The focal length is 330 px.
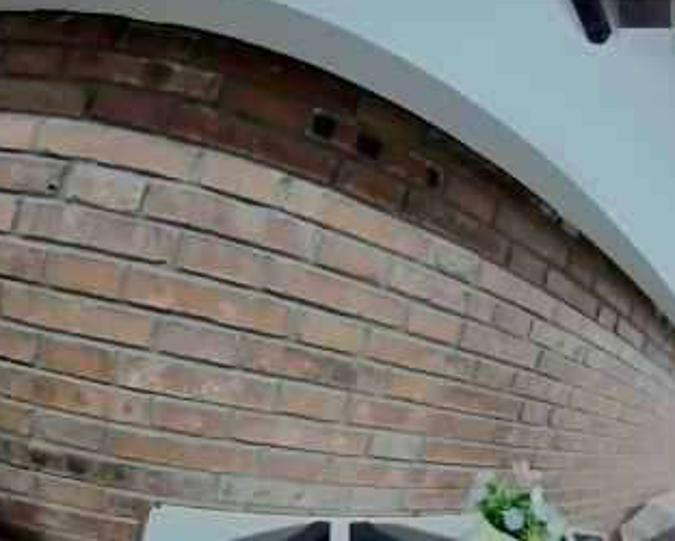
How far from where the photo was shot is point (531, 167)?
19.52 inches

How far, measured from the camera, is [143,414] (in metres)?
0.401

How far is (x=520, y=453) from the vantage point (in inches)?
25.35

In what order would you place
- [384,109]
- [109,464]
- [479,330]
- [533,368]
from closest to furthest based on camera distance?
1. [109,464]
2. [384,109]
3. [479,330]
4. [533,368]

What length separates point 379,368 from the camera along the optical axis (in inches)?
20.51

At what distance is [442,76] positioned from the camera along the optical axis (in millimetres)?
392

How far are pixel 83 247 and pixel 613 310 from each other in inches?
45.53

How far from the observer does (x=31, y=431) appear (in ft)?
1.114

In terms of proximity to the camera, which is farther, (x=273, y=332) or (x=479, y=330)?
(x=479, y=330)

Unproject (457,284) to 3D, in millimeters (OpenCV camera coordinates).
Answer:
(213, 19, 570)

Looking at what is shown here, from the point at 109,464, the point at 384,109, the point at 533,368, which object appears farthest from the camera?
the point at 533,368

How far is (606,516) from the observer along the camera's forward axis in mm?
872

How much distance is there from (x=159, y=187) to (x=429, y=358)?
504 mm

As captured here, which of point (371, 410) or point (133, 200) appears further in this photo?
point (371, 410)

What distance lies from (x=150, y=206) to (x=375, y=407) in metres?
0.467

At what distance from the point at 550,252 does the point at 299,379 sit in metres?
0.585

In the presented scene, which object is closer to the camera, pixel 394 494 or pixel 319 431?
pixel 319 431

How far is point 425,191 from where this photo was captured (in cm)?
54.8

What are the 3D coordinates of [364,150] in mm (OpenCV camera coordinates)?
(41, -186, 514)

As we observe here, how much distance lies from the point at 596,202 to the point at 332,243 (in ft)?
1.494

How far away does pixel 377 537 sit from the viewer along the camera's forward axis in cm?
7.6

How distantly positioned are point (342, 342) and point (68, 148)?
0.494 meters

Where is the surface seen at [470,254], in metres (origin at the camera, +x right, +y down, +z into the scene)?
(0.238, -0.036, 0.579)
